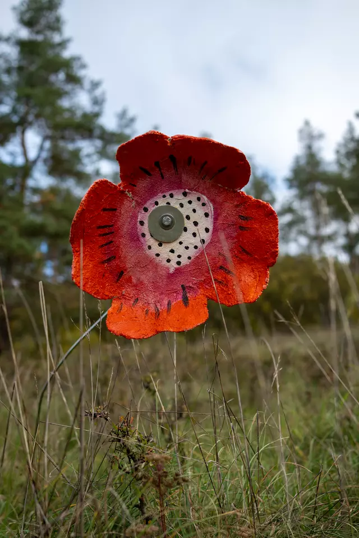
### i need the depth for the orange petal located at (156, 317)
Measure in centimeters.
54.7 cm

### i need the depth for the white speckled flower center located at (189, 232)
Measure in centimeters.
55.5 cm

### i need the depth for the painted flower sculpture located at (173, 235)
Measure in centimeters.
55.0 cm

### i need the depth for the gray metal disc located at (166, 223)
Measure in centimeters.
54.6 cm

